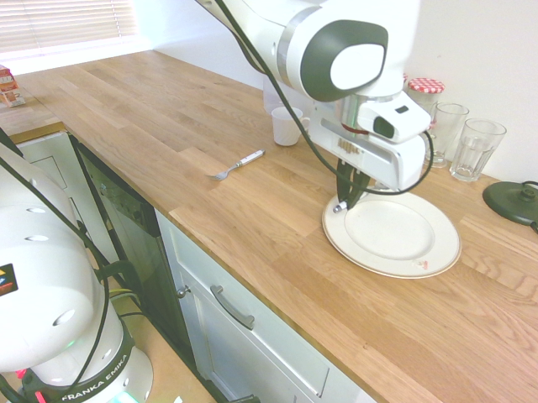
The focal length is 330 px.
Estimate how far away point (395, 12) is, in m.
0.354
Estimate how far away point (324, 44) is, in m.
0.325
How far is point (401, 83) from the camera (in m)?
0.421
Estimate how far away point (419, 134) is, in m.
0.433
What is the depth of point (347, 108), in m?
0.442
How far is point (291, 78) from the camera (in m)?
0.374
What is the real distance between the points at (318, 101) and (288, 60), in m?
0.172
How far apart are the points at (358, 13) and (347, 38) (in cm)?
3.5
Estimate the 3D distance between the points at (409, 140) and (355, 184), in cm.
13.2
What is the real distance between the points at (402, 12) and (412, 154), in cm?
16.5
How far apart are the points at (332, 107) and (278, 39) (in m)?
0.165
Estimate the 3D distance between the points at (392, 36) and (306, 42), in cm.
10.0
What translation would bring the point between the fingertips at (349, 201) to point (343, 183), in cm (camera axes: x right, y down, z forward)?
-1.6, -3.2, -2.5
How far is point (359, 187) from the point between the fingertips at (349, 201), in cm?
5.4
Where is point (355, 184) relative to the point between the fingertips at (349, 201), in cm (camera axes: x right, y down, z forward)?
-0.2, -2.9, -4.8
